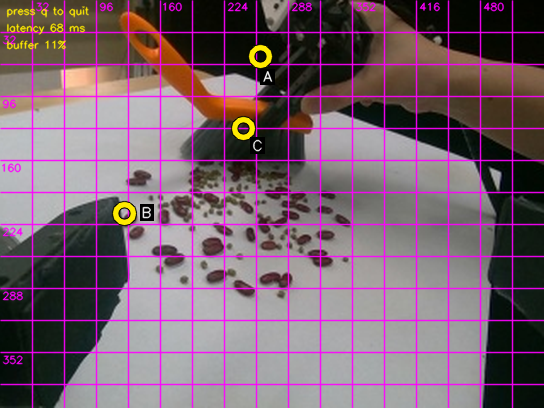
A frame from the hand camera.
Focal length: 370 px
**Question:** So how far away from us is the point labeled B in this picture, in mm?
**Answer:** The distance between the camera and the point labeled B comes out to 297 mm.

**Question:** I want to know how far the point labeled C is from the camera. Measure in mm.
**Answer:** The range from the camera to the point labeled C is 379 mm.

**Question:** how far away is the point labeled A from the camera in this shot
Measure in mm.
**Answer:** From the viewpoint of this photo, the point labeled A is 1256 mm away.

